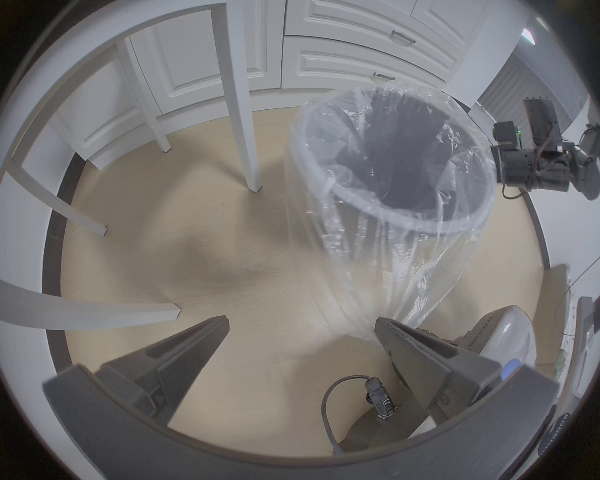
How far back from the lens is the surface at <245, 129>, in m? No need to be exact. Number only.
0.21
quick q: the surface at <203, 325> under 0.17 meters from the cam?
Yes.
